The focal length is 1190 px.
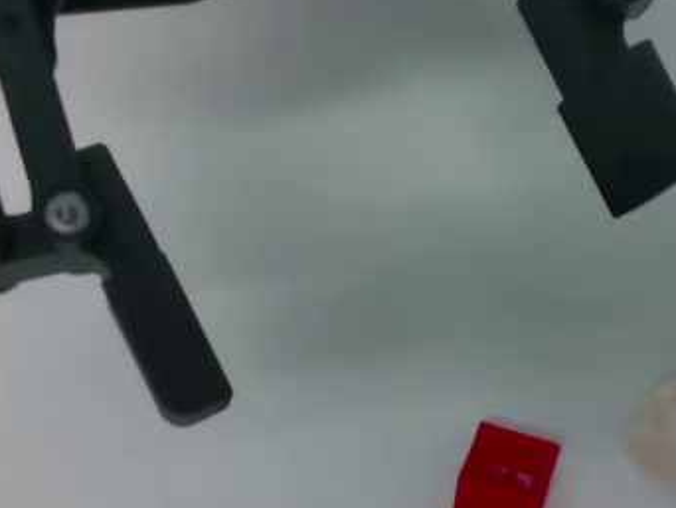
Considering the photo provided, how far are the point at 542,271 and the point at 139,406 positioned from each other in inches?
3.35

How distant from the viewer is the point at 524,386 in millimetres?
230

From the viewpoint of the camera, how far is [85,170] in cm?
15.3

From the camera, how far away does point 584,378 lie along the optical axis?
23.0 cm

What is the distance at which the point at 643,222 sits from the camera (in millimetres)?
251

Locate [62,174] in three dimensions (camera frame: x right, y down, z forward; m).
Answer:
(-0.034, -0.010, 0.151)

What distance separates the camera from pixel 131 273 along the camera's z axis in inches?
6.00

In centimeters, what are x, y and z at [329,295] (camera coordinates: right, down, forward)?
(-0.2, 0.9, 24.6)

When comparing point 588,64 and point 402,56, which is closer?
point 588,64

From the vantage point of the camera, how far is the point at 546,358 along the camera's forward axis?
0.766ft

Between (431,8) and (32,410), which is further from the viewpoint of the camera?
(431,8)

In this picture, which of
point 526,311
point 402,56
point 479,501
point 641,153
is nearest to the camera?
point 641,153

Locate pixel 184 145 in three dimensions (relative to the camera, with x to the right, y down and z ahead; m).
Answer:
(-0.034, -0.024, 0.271)

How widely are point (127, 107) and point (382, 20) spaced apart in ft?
0.209

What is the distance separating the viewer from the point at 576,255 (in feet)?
0.811

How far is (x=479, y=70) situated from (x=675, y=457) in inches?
4.18

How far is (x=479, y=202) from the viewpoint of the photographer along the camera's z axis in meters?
0.257

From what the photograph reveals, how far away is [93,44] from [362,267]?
9.2cm

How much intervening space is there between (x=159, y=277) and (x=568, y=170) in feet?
0.432

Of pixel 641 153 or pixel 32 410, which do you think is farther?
pixel 32 410

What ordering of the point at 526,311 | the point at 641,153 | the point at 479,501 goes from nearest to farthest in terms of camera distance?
the point at 641,153
the point at 479,501
the point at 526,311

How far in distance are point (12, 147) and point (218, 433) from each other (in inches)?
3.50

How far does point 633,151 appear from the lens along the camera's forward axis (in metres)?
0.172
